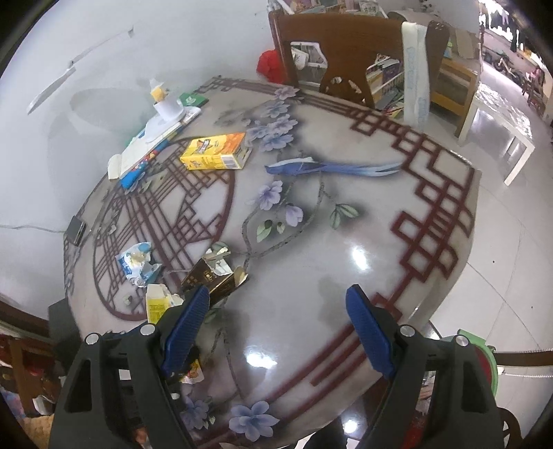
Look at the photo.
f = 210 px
Tell me how far into the scene the surface at [387, 97] sits, measured from the camera. Use mm.
=> approx. 1127 mm
Check: the surface at [431, 258] nearer than 300 mm to camera? Write 1 for yes and 0 for no.
=> 1
What's the depth of the surface at [447, 305] in this frame? Use mm.
=> approx. 646 mm
Estimate the distance from the camera to the surface at [370, 337]. Use mm.
=> approx. 83 mm
Pick the nearer of the surface at [374, 107] and the surface at [100, 227].
=> the surface at [374, 107]
What distance separates the surface at [225, 177] from the camera? Use mm.
=> approx. 348 mm
Please determine how far apart the surface at [431, 258] and the surface at [447, 305] are. Use mm.
=> approx. 747 mm
